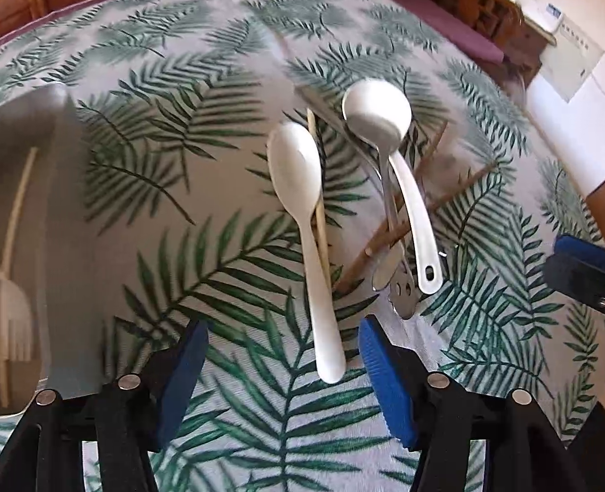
1. How far off is the spot at pixel 305,182 from whoever took this picture?
Roughly 18.3 cm
2. Which is closer to where the photo was taken from, the white slim spoon located at 306,224 or the spot at pixel 472,44?
The white slim spoon located at 306,224
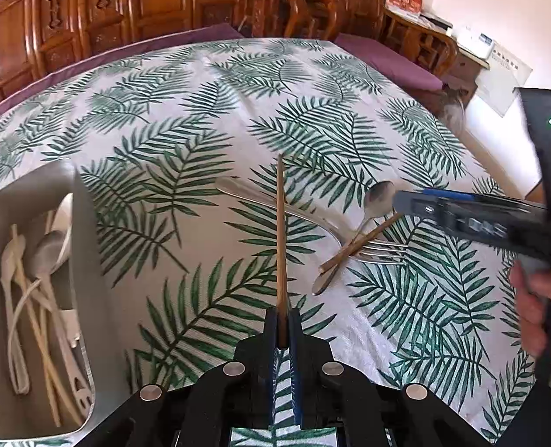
3. How far off is the tabletop located at 178,96 from whoever took this picture?
Roughly 33.1 cm
4. Which is closer to where the photo was taken from, the spot at pixel 296,167 or the spot at pixel 112,79?
The spot at pixel 296,167
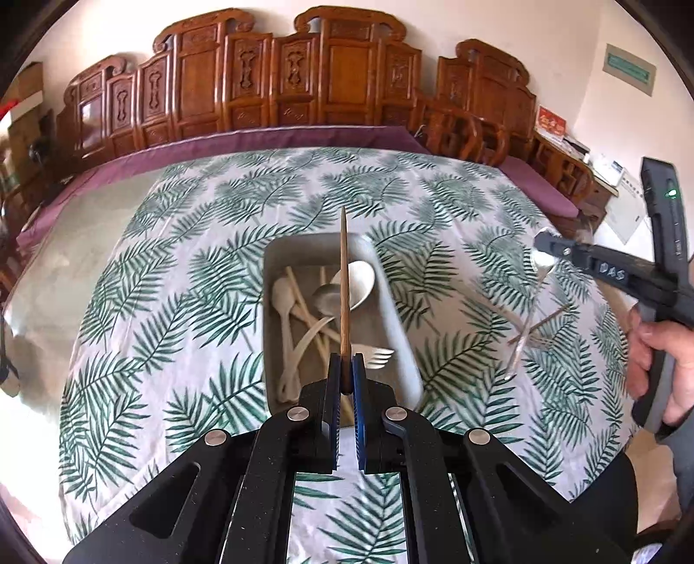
5. How far off is the thin metal utensil located at 519,349 from whoever took this picture?
Roughly 28.9 cm
6. Which is closer to where the photo was taken from, the grey tray located at 399,330 or the leaf-print tablecloth located at 173,304?
The grey tray
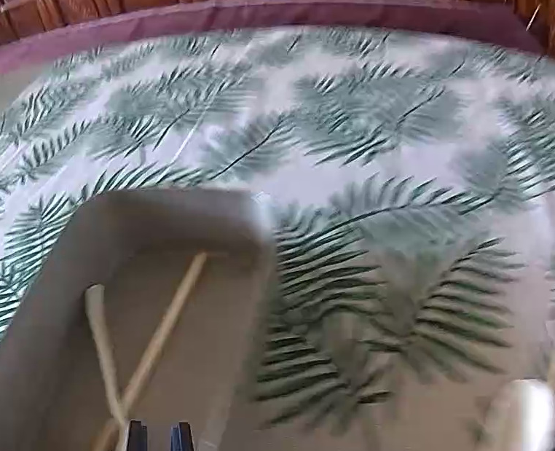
7. How far off is the grey rectangular tray located at 28,361 from whoever took this picture?
Roughly 20.1 cm
8. Which is closer to where the photo was taken from, the spot at pixel 92,337 or the spot at pixel 408,178?
The spot at pixel 92,337
